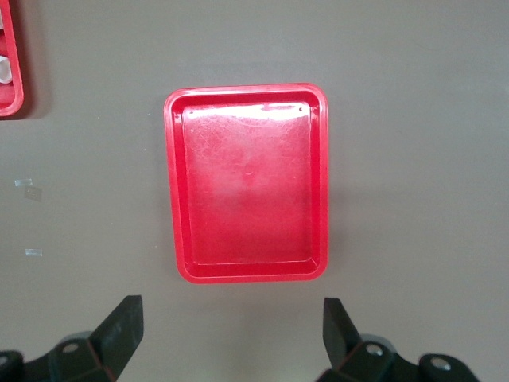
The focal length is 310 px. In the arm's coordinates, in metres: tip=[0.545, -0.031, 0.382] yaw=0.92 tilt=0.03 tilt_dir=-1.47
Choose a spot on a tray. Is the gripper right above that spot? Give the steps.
Tray: at (246, 182)
Where the gripper would land: (252, 196)
Error right in the picture ≈ -0.010 m
Error up in the picture ≈ 0.025 m
Picture right, in the arm's axes = (cos(yaw), sin(yaw)) = (cos(0.92), sin(0.92)) = (0.606, 0.796)
Picture up, in the arm's axes = (-sin(yaw), cos(yaw)) = (-0.796, 0.606)
Move = error right × picture right + error up × picture up = -0.010 × (0.606, 0.796) + 0.025 × (-0.796, 0.606) = (-0.026, 0.007) m
New position = tip + move = (0.545, -0.031) + (-0.026, 0.007) = (0.519, -0.024) m
Length of the move = √((-0.026)² + 0.007²) = 0.027 m
Lined up (within 0.02 m)? 0.027 ≥ 0.02, so no
